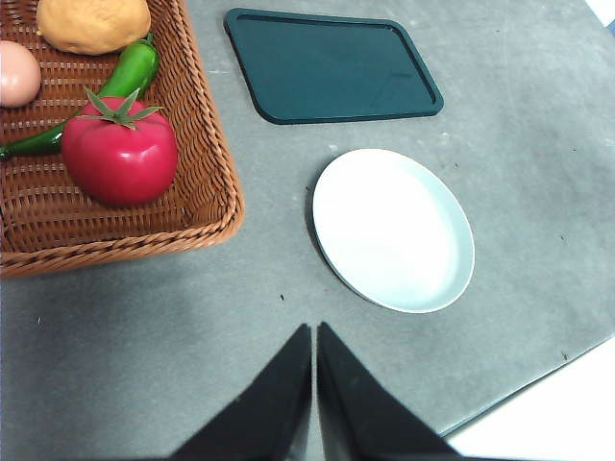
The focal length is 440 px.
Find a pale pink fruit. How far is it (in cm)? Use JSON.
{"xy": [18, 73], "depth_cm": 33.5}
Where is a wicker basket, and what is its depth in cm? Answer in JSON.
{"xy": [208, 207], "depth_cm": 35.3}
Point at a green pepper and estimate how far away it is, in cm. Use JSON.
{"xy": [121, 78], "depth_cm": 37.3}
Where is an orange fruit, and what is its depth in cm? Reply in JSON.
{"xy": [93, 22], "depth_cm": 36.2}
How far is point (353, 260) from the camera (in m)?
0.424
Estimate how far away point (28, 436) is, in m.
0.276
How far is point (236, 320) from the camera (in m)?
0.360
